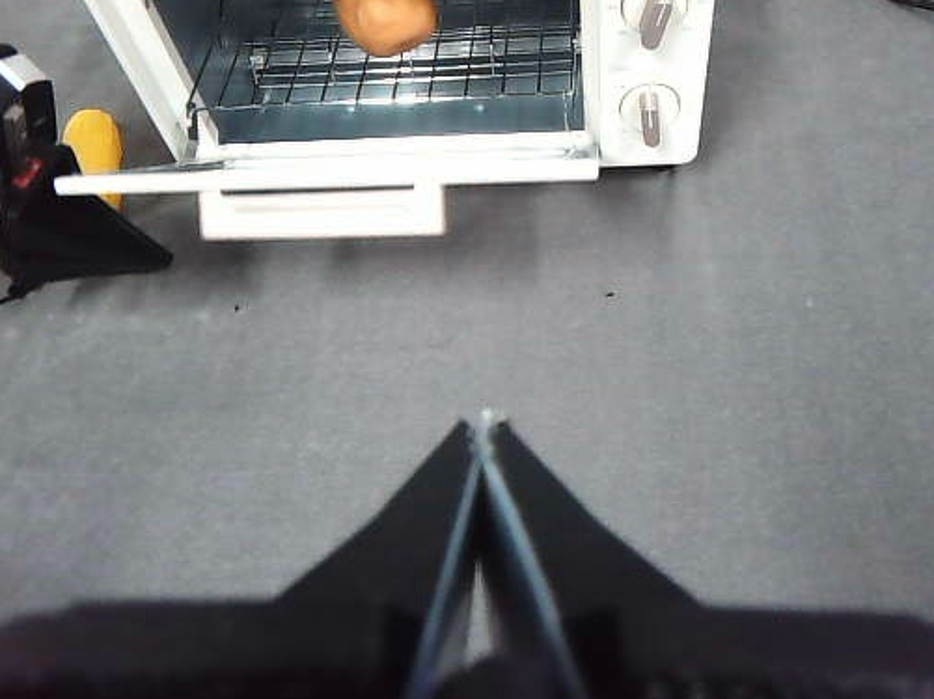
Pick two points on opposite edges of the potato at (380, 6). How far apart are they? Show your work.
Actual span ≈ 5.9 cm
Endpoints: (333, 9), (432, 3)
Apparent span = √((432 − 333)² + (9 − 3)²) = 99 px
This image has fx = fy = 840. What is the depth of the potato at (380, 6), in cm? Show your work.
Depth = focal length × actual span / apparent span = 840 × 5.9 / 99 = 50.1 cm
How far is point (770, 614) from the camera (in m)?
0.06
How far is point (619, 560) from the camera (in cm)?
8.8
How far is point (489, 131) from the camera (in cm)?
57.3
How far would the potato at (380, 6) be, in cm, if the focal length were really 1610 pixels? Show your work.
Depth = focal length × actual span / apparent span = 1610 × 5.9 / 99 = 95.9 cm
